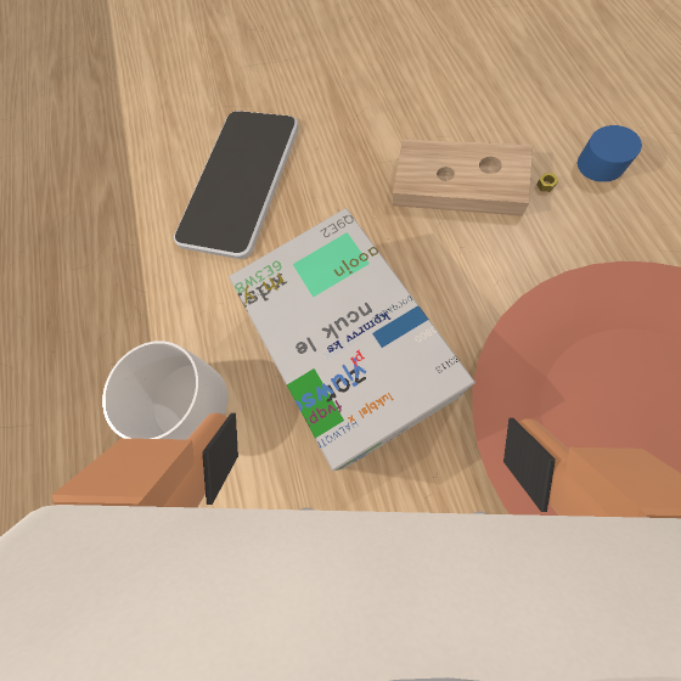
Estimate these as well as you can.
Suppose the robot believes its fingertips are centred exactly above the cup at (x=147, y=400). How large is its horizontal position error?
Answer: 15.1cm.
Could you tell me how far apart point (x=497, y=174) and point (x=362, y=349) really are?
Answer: 19.3cm.
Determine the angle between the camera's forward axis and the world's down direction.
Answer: 20 deg.
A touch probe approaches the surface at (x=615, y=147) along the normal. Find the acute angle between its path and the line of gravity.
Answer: 0 deg.
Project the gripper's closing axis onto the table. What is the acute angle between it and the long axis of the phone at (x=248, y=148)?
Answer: 76 deg.
